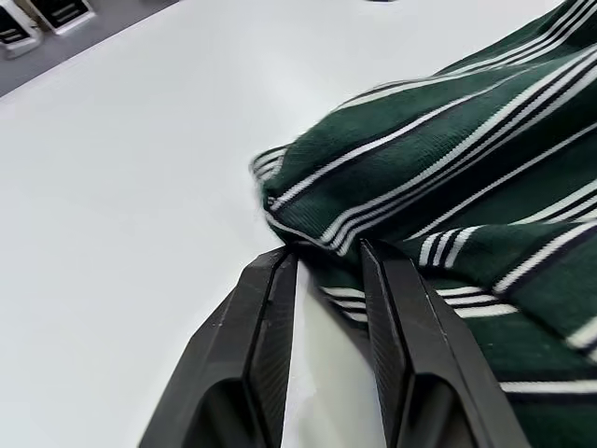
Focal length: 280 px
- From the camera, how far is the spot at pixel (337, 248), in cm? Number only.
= 8.8
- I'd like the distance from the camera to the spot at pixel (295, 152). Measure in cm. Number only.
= 8.5
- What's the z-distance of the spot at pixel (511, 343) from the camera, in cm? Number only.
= 7.0
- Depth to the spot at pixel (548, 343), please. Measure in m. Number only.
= 0.066
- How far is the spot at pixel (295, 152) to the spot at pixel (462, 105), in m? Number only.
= 0.056
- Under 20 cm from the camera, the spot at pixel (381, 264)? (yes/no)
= yes
